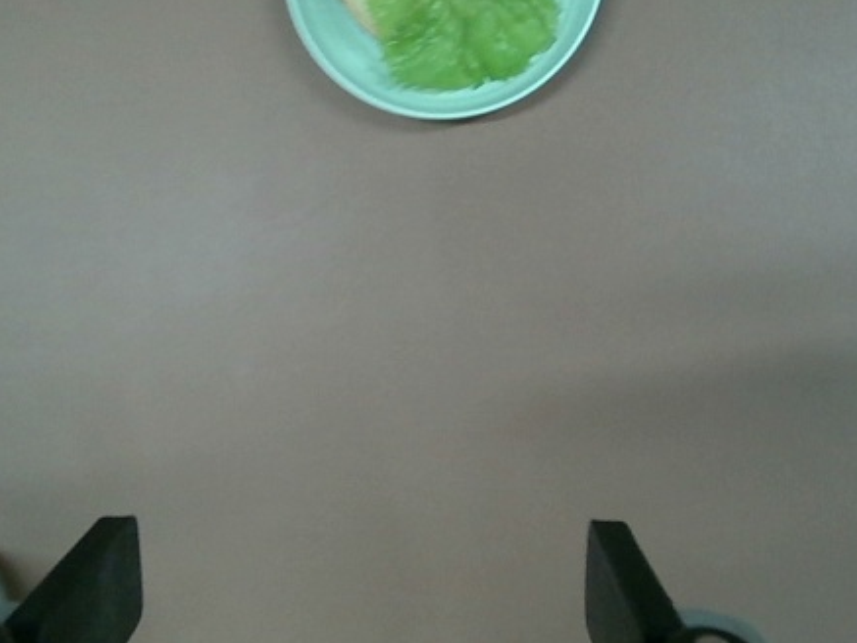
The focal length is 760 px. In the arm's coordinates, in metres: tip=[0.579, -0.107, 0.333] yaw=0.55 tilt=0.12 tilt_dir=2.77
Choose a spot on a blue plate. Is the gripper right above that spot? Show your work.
Blue plate: at (340, 46)
Where the gripper would land: (432, 376)
Gap right in the picture ≈ -0.056 m
Gap up in the picture ≈ 0.215 m
Picture right, in the arm's axes = (cos(yaw), sin(yaw)) = (cos(0.55), sin(0.55)) = (0.853, 0.523)
Picture up, in the arm's axes = (-sin(yaw), cos(yaw)) = (-0.523, 0.853)
Move = gap right × picture right + gap up × picture up = -0.056 × (0.853, 0.523) + 0.215 × (-0.523, 0.853) = (-0.160, 0.154) m
New position = tip + move = (0.579, -0.107) + (-0.160, 0.154) = (0.419, 0.047) m
Length of the move = √((-0.160)² + 0.154²) = 0.222 m
Lined up (within 0.02 m)? 0.222 ≥ 0.02, so no
